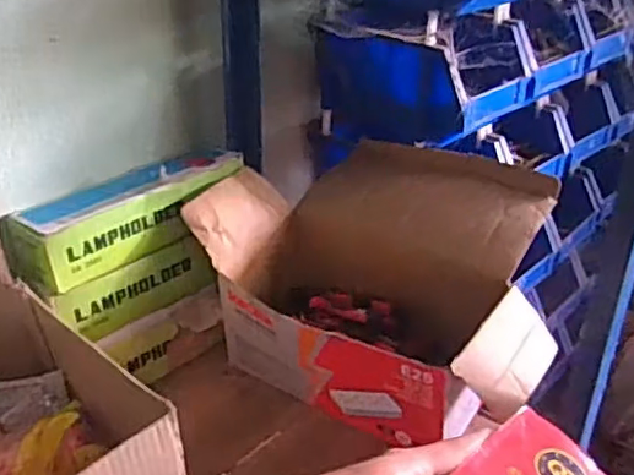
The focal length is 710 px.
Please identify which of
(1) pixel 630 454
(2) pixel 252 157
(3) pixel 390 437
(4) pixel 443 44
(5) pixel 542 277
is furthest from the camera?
(1) pixel 630 454

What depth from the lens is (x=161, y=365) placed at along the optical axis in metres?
0.740

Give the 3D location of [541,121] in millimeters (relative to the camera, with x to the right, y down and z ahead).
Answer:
(321, -166, 1006)

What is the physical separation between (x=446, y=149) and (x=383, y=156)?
0.074m

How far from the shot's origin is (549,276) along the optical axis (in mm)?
1116

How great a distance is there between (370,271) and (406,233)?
0.059 meters

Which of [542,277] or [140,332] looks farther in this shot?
[542,277]

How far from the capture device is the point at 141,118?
30.07 inches

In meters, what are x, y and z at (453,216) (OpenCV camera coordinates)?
(0.143, -0.023, 0.742)

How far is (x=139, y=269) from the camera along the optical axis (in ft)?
2.402

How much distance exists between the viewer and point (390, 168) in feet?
2.639

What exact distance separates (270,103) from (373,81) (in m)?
0.197

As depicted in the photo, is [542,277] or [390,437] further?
[542,277]

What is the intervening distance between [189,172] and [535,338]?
393 mm

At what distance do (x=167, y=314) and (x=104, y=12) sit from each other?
318mm

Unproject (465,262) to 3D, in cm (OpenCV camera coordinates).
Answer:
(15.0, 2.5, 71.7)

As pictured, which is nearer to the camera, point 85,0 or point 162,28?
point 85,0

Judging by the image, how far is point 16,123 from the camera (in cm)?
67.2

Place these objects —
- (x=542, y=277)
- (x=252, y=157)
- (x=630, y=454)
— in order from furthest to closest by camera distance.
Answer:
(x=630, y=454), (x=542, y=277), (x=252, y=157)

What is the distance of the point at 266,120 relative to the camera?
3.286 ft

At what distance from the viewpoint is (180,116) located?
2.641ft

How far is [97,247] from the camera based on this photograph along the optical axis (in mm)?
693

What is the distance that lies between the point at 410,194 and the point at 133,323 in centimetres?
32.7
